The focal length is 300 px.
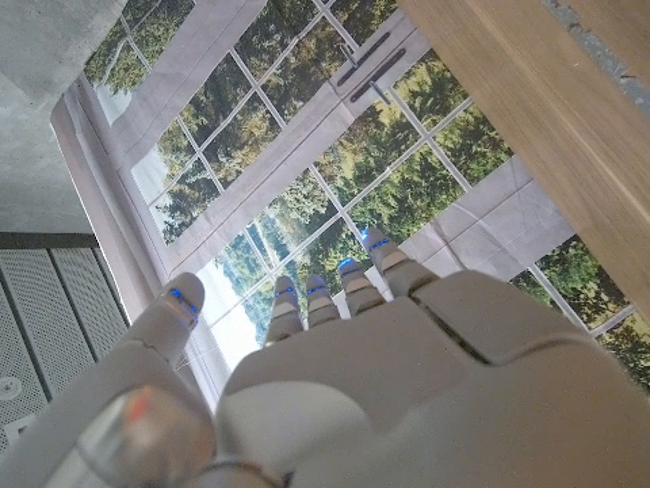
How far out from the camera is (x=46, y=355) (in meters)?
1.10

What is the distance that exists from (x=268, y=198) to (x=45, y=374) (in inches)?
44.25

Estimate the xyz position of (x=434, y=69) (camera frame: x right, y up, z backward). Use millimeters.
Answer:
(194, 286, -557)

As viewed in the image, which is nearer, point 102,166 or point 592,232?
point 592,232

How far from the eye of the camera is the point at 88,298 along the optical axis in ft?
4.42

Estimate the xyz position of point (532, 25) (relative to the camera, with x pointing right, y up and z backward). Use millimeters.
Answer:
(206, 200, -315)

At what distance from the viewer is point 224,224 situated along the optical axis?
683mm

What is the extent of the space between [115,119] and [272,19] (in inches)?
19.86

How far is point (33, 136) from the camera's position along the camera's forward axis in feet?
3.24

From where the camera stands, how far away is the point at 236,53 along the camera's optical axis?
2.267 ft

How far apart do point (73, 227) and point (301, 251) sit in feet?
4.72

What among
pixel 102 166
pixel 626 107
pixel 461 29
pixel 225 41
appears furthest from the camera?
pixel 102 166

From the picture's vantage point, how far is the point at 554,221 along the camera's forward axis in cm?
49.7

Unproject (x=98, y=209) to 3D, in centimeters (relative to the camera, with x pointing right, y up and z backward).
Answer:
(-61.4, 8.5, -79.8)

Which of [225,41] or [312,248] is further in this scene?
[225,41]

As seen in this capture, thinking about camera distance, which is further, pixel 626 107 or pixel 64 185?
pixel 64 185

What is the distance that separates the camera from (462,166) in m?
0.54

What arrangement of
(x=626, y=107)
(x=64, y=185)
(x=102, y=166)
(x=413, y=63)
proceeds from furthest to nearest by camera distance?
(x=64, y=185) > (x=102, y=166) > (x=413, y=63) > (x=626, y=107)

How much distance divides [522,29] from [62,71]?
1169mm

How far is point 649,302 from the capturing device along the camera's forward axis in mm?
419

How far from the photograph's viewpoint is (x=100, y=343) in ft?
4.17

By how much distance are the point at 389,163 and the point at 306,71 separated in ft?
0.83

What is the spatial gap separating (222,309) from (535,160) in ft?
2.08
